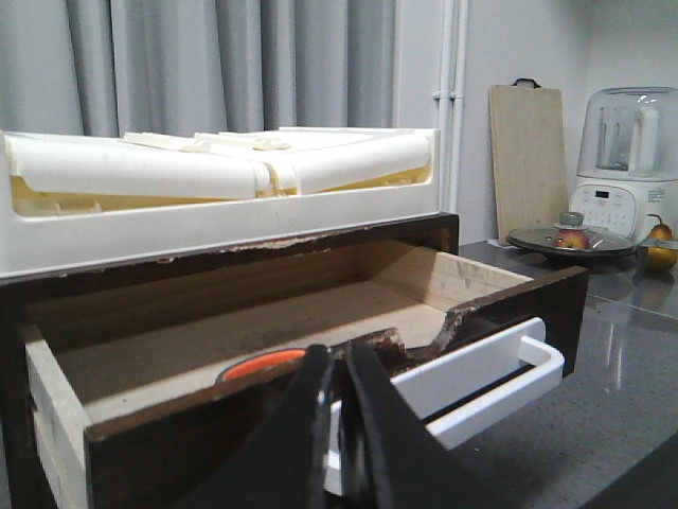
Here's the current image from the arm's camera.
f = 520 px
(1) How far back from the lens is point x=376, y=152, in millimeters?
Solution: 399
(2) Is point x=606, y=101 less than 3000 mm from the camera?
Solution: yes
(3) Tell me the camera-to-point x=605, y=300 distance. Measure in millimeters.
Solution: 881
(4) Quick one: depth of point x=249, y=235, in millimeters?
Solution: 337
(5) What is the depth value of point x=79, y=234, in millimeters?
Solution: 275
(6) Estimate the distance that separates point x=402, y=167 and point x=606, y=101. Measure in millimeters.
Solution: 1060
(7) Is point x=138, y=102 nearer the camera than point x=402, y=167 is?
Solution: no
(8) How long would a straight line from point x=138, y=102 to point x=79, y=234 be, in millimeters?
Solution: 563
